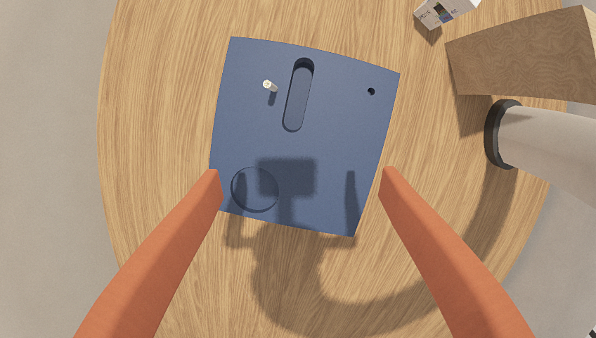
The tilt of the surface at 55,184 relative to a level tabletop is 90°.
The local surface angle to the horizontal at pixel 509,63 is 90°.
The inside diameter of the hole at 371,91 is 7 millimetres.
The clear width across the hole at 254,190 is 45 millimetres.
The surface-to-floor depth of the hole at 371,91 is 10 millimetres.
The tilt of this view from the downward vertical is 16°.
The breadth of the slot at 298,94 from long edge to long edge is 17 millimetres.
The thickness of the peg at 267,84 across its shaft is 5 millimetres.
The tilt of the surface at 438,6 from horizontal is 90°.
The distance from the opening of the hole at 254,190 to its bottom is 7 millimetres.
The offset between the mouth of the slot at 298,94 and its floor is 20 millimetres.
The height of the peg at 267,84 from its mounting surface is 40 millimetres.
